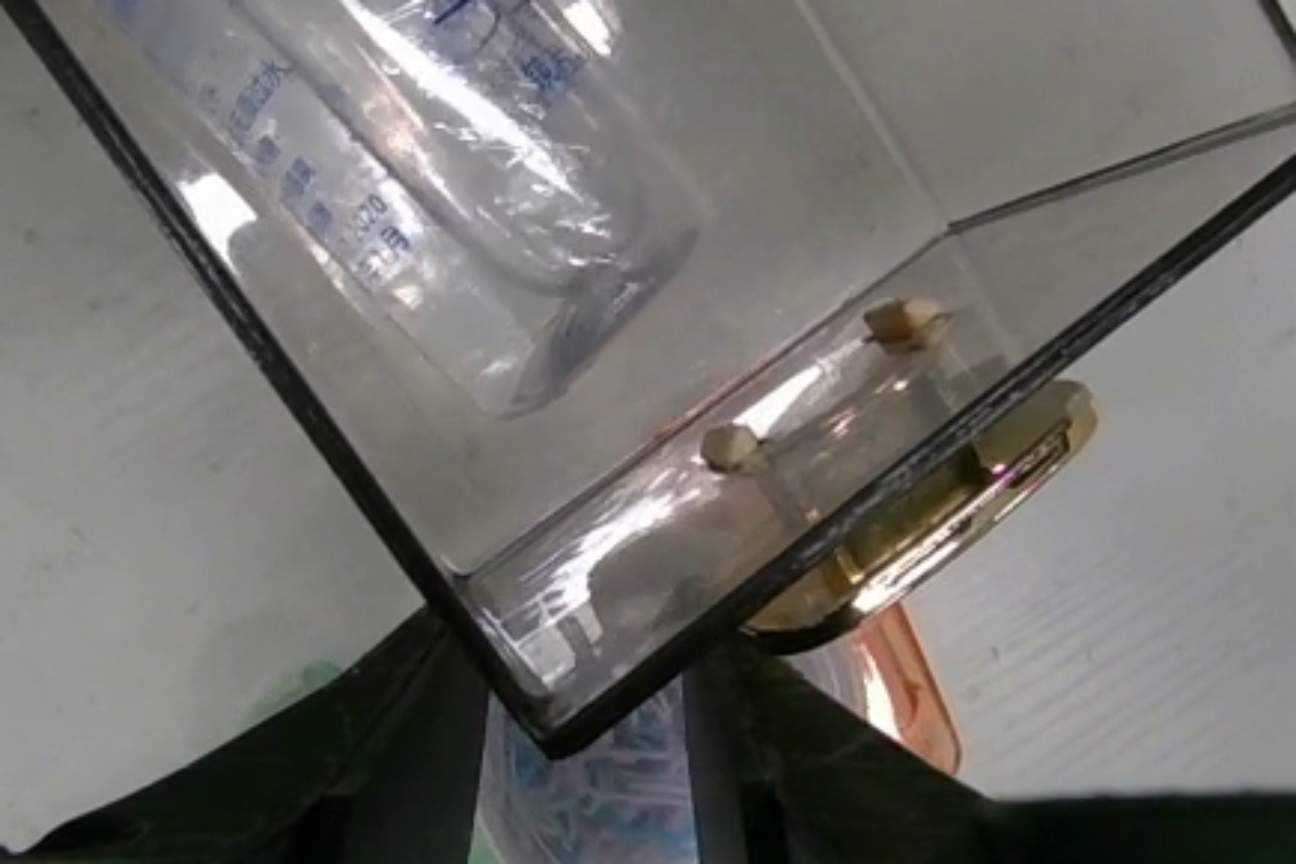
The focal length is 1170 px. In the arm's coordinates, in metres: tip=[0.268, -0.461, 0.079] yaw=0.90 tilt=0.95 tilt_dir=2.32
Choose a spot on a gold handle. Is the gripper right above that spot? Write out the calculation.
Gold handle: pixel (942, 510)
Going straight down, the gripper lands at: (576, 608)
Offset right in the picture ≈ 0.035 m
Offset up in the picture ≈ 0.011 m
Picture right, in the arm's axes = (cos(yaw), sin(yaw)) = (cos(0.90), sin(0.90)) = (0.622, 0.783)
Picture up, in the arm's axes = (-sin(yaw), cos(yaw)) = (-0.783, 0.622)
Move = offset right · picture right + offset up · picture up = 0.035 · (0.622, 0.783) + 0.011 · (-0.783, 0.622) = (0.013, 0.034) m
Target = tip + move = (0.268, -0.461) + (0.013, 0.034) = (0.281, -0.427) m
Length of the move = √(0.013² + 0.034²) = 0.036 m
Lined up (within 0.02 m)? 0.036 ≥ 0.02, so no
